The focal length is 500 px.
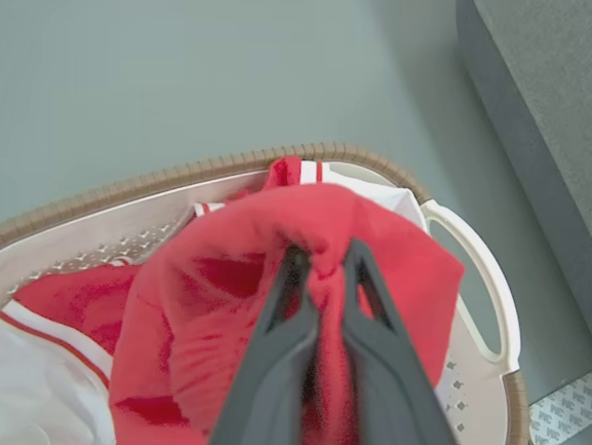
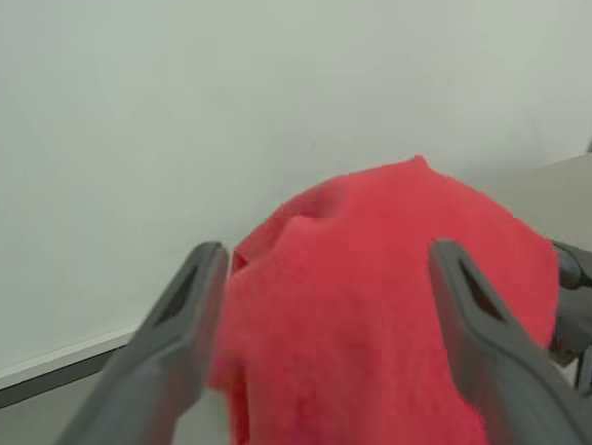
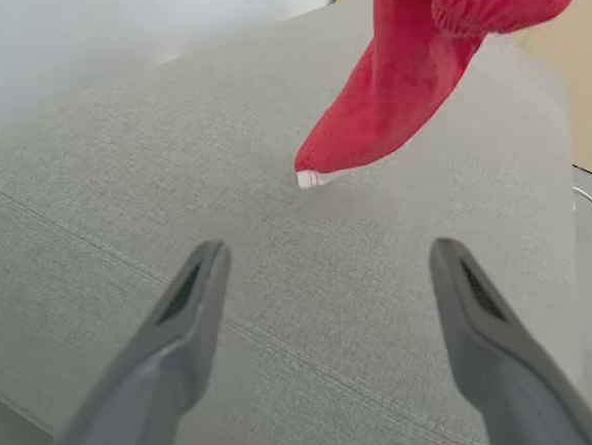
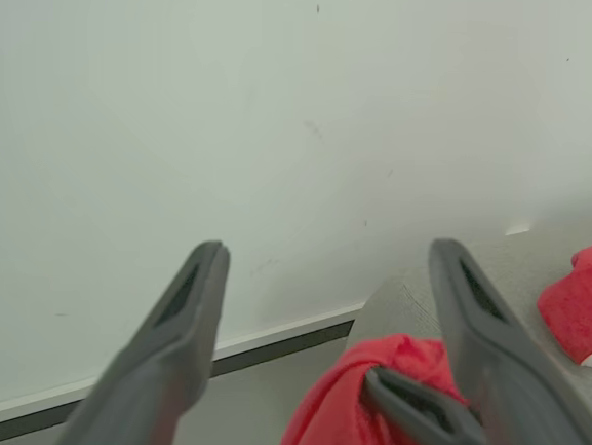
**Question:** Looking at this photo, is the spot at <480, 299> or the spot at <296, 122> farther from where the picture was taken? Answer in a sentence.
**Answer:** It's the spot at <296, 122>.

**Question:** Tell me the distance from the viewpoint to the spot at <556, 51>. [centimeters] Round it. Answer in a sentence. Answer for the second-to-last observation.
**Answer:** That's 141 centimeters.

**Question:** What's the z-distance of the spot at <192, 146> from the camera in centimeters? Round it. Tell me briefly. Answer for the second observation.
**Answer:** 71 centimeters.

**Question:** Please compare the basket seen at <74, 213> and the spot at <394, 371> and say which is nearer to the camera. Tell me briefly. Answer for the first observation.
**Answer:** Going with the spot at <394, 371>.

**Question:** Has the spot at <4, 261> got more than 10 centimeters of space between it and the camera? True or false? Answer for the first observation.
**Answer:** true

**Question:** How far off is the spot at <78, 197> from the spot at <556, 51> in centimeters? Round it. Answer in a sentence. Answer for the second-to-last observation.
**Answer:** My estimate is 145 centimeters.

